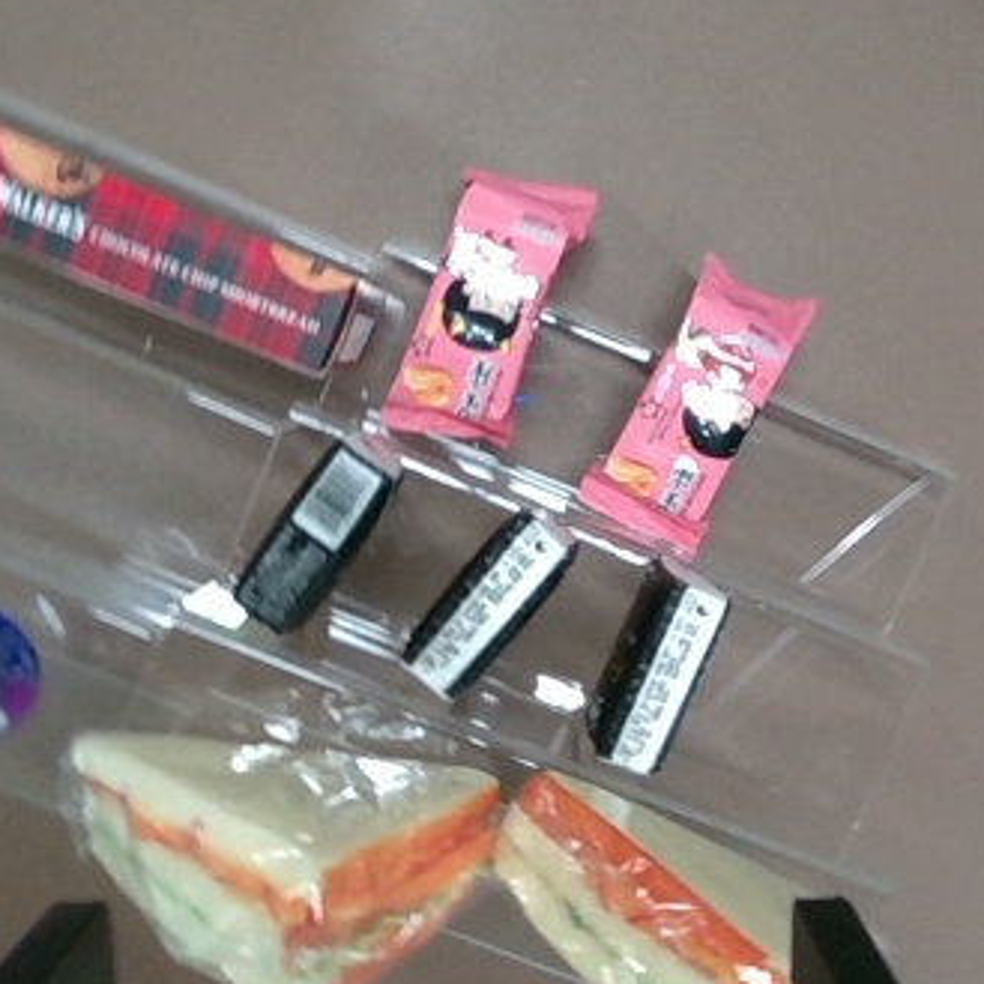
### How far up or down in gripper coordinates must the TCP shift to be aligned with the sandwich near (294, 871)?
Down: 2.6 inches

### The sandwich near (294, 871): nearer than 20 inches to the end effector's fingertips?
Yes

